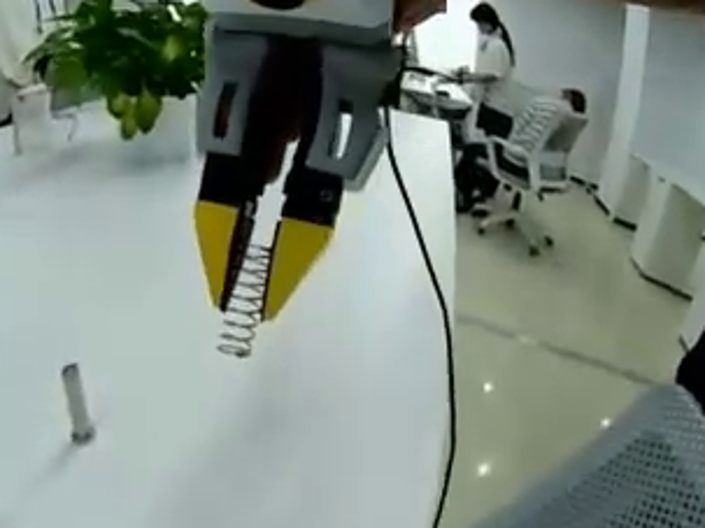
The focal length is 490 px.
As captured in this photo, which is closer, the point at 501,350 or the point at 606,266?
the point at 501,350

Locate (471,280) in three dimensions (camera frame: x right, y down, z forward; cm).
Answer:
(64.9, 6.9, 263.3)

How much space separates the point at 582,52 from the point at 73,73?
5316 mm

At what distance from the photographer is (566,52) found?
15.168ft

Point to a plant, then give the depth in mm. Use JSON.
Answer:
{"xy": [133, 36], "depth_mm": 651}

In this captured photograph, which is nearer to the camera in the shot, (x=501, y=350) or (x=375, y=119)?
(x=375, y=119)

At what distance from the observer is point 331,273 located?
0.531 meters

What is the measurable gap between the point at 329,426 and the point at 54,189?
0.610m

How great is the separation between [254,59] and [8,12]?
1.462m

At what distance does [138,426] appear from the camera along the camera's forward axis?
287 mm

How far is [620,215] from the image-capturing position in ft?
14.167

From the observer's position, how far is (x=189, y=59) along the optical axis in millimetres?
728

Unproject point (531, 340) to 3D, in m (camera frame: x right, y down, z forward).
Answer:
(0.857, 0.318, 2.199)

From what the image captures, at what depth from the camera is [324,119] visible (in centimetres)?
20.2

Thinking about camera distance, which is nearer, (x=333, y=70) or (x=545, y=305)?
(x=333, y=70)

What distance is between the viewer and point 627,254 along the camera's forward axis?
3.731 metres

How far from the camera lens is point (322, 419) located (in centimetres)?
33.0

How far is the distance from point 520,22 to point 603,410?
14.197 feet
